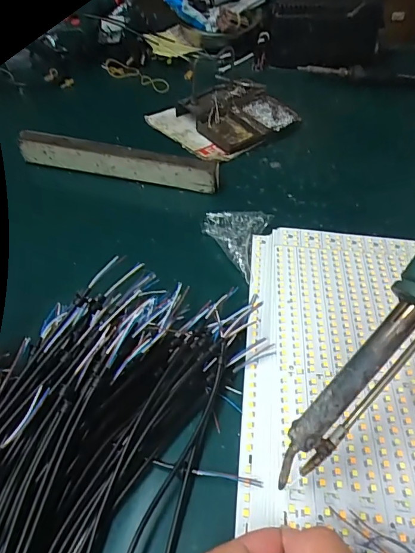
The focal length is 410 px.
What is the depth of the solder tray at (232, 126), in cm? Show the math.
Opposite edges: (144, 116), (300, 120)
Real size ≈ 18.8 cm
Apparent size = √((300 − 144)² + (120 − 116)²) = 156 px
Depth = focal length × real size ÷ apparent size = 410 × 18.8 ÷ 156 = 49.4 cm
